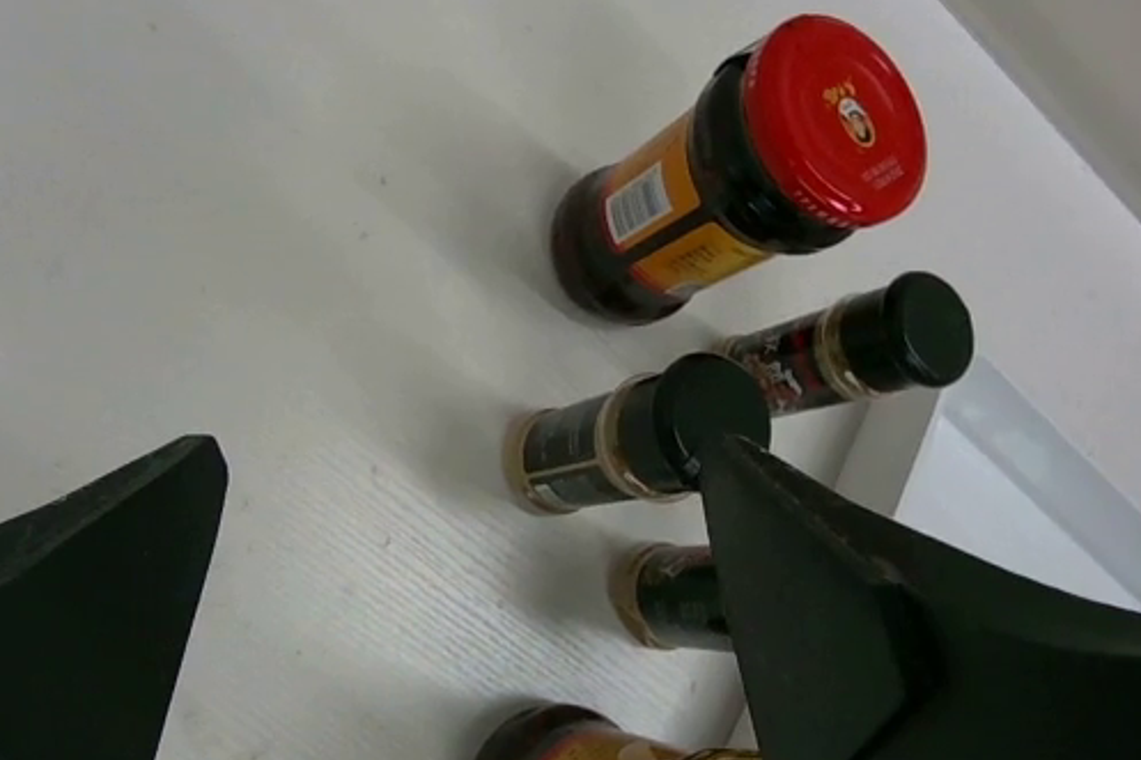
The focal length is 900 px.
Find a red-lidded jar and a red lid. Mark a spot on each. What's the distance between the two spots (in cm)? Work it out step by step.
Red-lidded jar: at (797, 150), depth ≈ 24.9 cm
Red lid: at (834, 115), depth ≈ 25.7 cm
Offset across the image ≈ 1.8 cm
Depth offset = 25.7 - 24.9 = 0.8 cm
Total distance = sqrt(offset across the image^2 + depth offset^2) = sqrt(1.8^2 + 0.8^2) = 2.0 cm
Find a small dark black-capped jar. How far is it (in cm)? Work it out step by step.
Location: (905, 334)
Edge pixels: (833, 304), (866, 395)
Apparent size = sqrt((866 - 833)^2 + (395 - 304)^2) = 97 px
Physical size ≈ 3.4 cm
Depth = focal length * physical size / apparent size = 900 * 3.4 / 97 = 31.5 cm
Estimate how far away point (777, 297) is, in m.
0.412
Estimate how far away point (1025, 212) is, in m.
0.505
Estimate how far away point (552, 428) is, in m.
0.311
